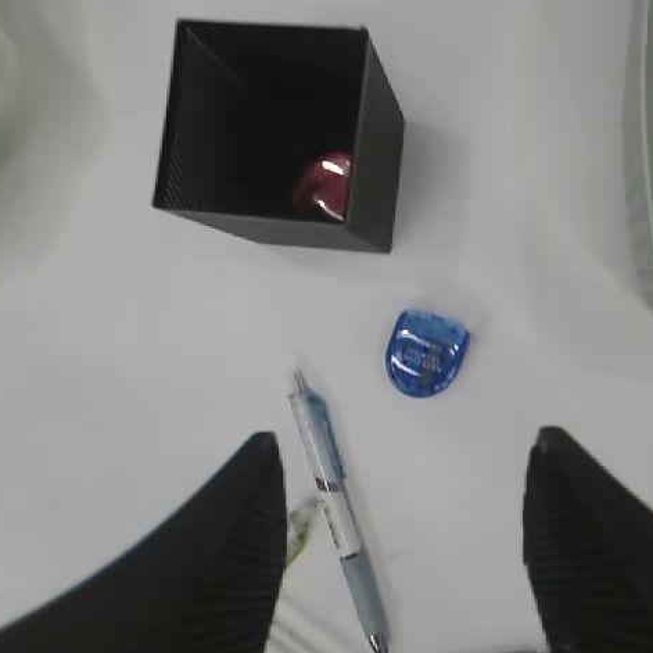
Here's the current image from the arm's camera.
Can you estimate how wide the blue pencil sharpener near (x=426, y=355) actually is?
About 3.7 centimeters
Measure the straight-line distance from the pen near (x=333, y=512) to the basket near (x=642, y=208).
About 20.1 centimeters
the pen near (x=333, y=512) vs the basket near (x=642, y=208), which is further away
The pen
